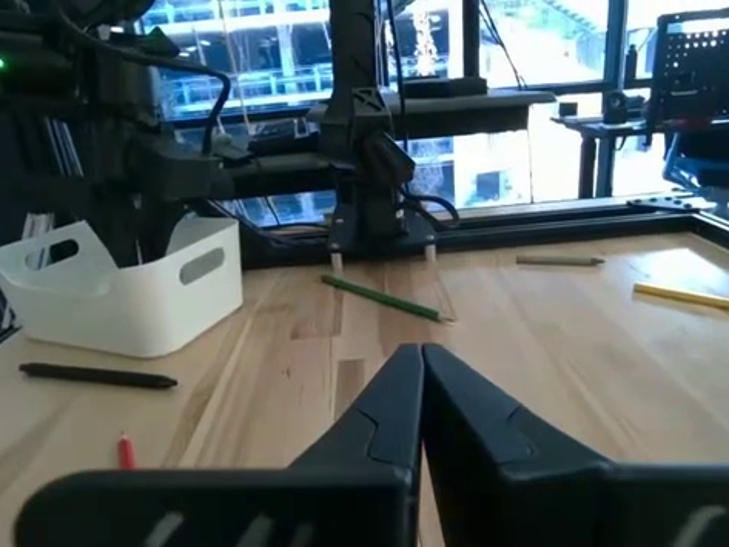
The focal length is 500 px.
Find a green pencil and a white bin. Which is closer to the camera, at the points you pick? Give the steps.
Green pencil: pixel (415, 308), depth ≈ 44.2 cm
White bin: pixel (130, 310), depth ≈ 37.9 cm
Depths: 37.9 < 44.2
Closer: white bin
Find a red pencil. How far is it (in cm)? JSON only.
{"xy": [127, 452], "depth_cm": 29.1}
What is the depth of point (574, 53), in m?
3.290
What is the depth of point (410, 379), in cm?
8.4
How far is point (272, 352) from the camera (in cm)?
39.8
